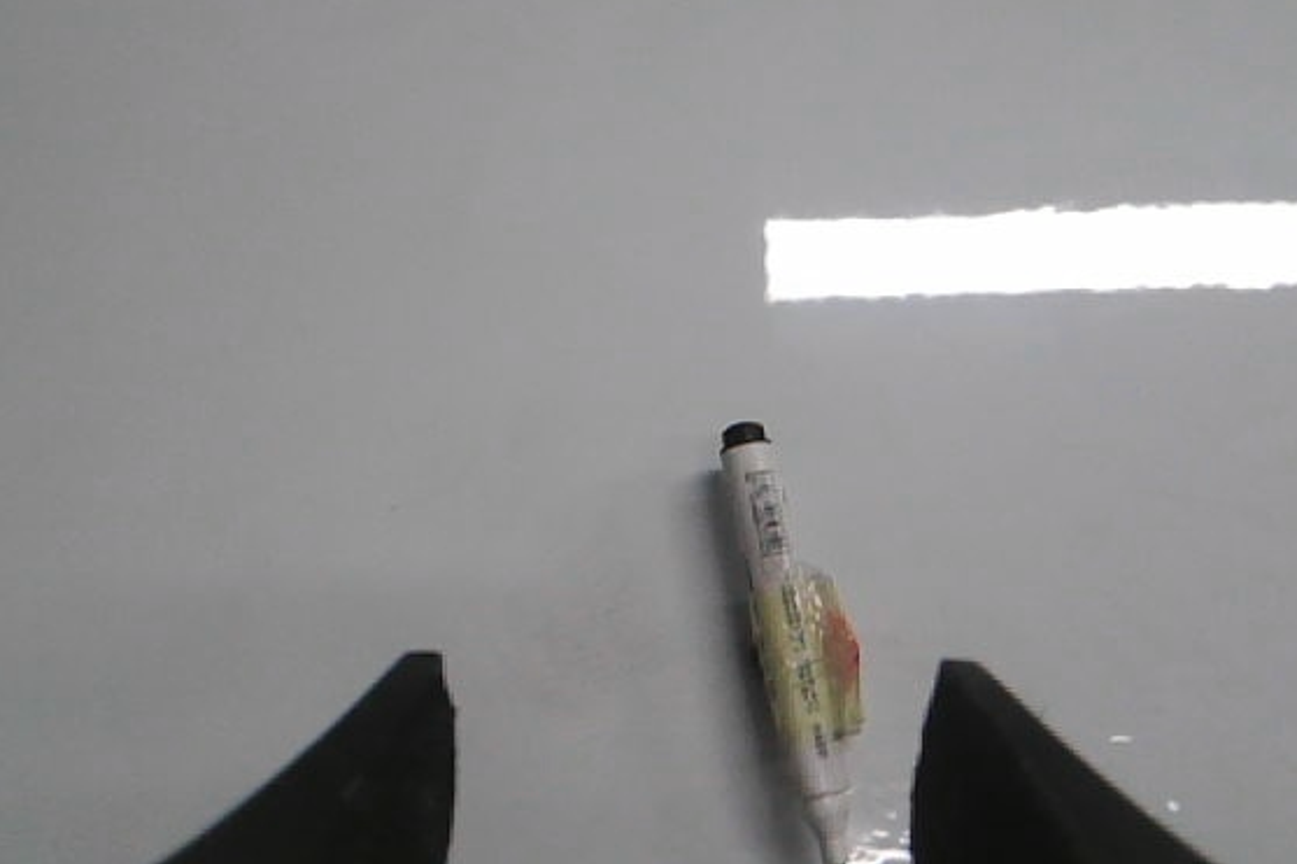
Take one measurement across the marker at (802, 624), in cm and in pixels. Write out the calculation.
Real span: about 11.3 cm
Opposite edges: (758, 425), (847, 825)
Span in pixels = sqrt((847 - 758)^2 + (825 - 425)^2) = 410 px
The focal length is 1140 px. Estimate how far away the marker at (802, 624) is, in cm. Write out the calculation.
Distance from the camera = focal length * real span / span in pixels = 1140 * 11.3 / 410 = 31.4 cm
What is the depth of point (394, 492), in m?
0.36
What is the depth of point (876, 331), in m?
0.38
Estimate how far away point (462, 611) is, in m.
0.35
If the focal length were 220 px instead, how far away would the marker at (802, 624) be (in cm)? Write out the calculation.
Distance from the camera = focal length * real span / span in pixels = 220 * 11.3 / 410 = 6.1 cm
